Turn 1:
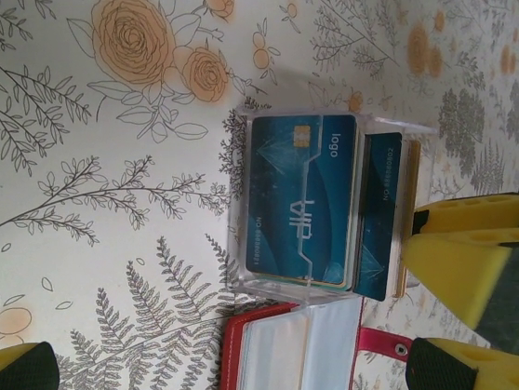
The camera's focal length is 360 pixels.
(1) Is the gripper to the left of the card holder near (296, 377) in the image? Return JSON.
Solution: {"result": true}
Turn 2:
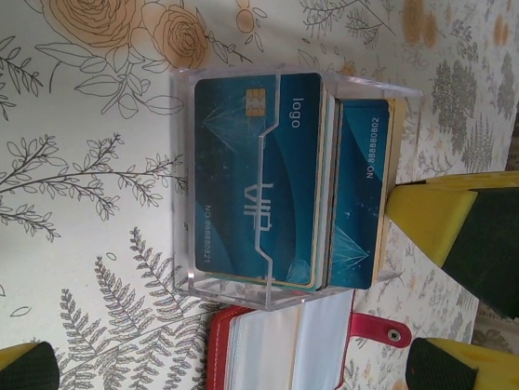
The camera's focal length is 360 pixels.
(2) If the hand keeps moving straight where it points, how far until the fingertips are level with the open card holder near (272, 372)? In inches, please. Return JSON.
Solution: {"result_in": 3.8}
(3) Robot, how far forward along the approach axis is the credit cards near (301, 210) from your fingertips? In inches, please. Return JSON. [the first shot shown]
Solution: {"result_in": 4.1}
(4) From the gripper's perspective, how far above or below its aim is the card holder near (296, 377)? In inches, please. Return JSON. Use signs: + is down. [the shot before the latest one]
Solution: {"down_in": 5.4}
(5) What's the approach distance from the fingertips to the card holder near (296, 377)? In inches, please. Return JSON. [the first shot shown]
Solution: {"result_in": 4.5}
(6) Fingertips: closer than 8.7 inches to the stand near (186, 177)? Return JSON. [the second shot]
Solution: {"result": true}
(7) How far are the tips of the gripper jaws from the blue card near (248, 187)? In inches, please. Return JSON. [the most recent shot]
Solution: {"result_in": 3.1}
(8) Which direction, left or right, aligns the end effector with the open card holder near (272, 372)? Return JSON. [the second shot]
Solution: {"result": "right"}
